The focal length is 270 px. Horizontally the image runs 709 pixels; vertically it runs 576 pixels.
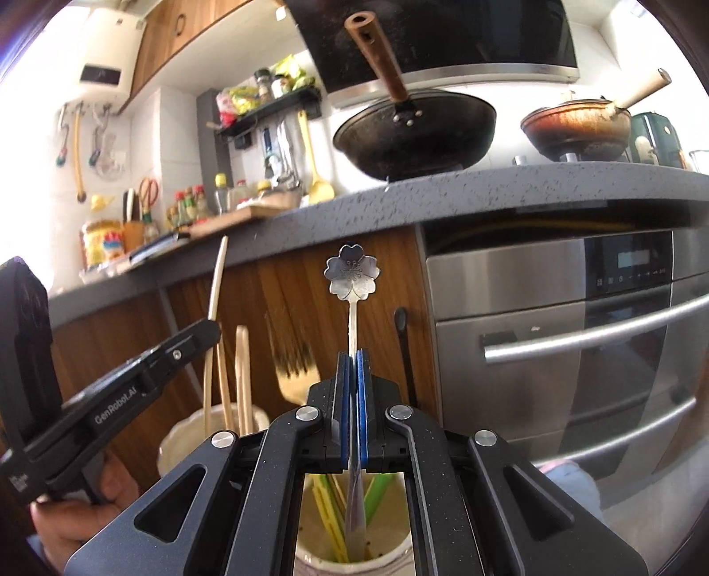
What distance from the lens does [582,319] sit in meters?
0.250

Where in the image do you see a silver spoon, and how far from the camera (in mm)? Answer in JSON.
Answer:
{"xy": [352, 277], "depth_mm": 132}

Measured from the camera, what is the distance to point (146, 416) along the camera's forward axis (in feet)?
1.153

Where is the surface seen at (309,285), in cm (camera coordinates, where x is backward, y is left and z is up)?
(-34.3, 5.8, 0.9)

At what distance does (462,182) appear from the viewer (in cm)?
23.4

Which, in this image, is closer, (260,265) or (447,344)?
(447,344)

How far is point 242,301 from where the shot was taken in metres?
0.382

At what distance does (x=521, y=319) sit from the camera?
27.6cm

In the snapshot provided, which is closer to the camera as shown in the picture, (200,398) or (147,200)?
(200,398)

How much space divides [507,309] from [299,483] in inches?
11.47

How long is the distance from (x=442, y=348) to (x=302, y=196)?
71.9 centimetres

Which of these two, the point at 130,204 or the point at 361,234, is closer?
the point at 361,234

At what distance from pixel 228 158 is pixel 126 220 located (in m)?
0.480

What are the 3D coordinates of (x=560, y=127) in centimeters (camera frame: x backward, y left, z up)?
(-36.4, -42.5, 34.3)

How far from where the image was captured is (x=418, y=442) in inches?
2.56

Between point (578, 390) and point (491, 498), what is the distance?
1.222 ft

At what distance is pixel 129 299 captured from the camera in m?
0.361

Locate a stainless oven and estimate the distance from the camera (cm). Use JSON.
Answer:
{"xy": [576, 337], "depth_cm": 22.2}

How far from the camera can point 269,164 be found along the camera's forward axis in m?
0.849
